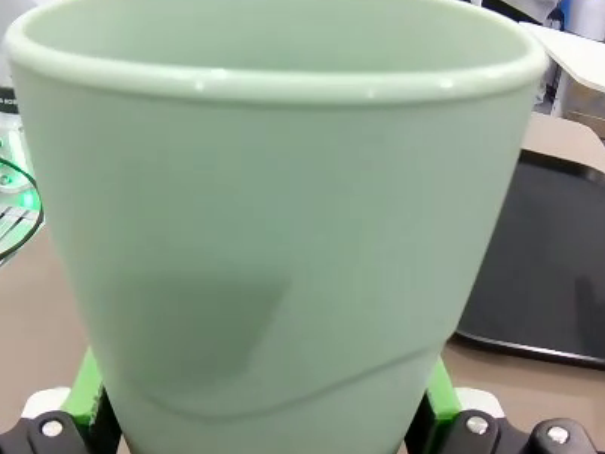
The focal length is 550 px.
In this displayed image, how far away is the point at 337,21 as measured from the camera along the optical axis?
0.114 metres

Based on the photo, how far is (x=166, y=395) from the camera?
80mm

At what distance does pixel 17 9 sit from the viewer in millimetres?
564

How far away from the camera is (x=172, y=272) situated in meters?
0.063

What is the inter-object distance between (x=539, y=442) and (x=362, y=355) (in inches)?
1.82

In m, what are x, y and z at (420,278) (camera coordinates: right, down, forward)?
(0.015, 0.007, 0.070)

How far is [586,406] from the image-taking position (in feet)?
1.073

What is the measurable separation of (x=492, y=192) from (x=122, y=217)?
0.047 meters

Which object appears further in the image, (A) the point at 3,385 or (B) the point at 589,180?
(B) the point at 589,180

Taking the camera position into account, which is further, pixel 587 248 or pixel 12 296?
pixel 587 248

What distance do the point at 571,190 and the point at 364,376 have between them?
1.933 feet

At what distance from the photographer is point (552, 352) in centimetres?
35.3

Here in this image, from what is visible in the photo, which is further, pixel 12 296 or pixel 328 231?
pixel 12 296

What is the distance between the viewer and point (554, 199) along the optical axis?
21.82 inches

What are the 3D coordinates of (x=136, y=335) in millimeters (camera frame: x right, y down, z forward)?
(-23, 15, 73)

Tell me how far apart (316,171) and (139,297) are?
0.030 meters

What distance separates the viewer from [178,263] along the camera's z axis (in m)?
0.062

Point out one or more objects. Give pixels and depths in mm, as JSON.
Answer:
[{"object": "tumbler", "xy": [281, 225], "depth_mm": 58}]
